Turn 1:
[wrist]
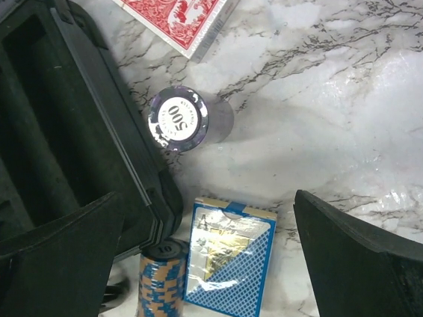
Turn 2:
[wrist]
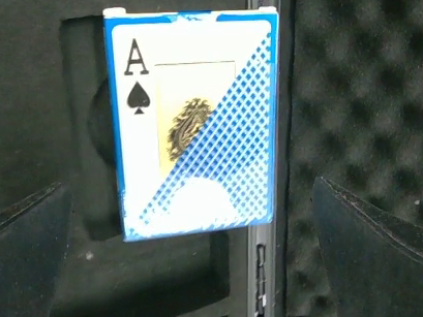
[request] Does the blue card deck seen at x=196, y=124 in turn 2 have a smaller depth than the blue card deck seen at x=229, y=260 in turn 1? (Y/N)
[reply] Y
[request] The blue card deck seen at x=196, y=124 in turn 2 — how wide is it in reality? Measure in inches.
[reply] 2.6 in
